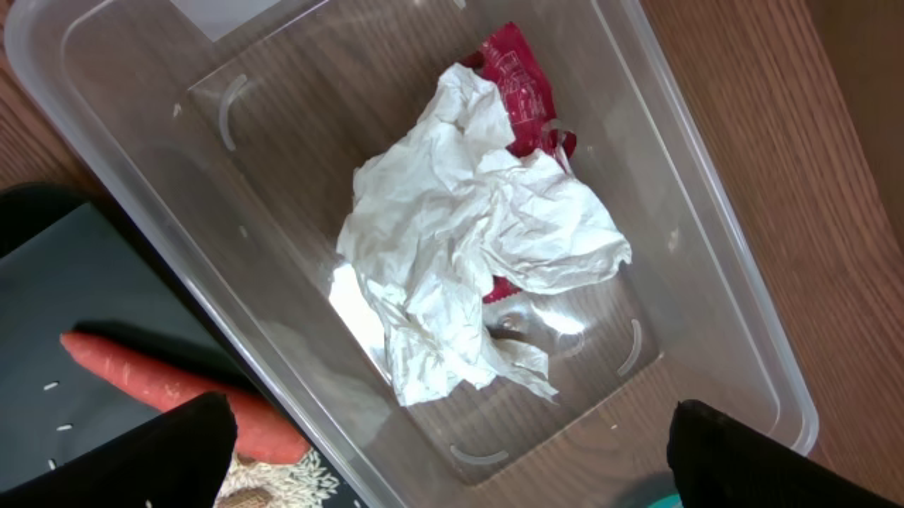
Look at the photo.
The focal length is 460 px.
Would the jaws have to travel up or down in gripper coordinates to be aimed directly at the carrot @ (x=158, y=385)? down
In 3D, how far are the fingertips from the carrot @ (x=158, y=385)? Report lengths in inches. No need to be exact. 8
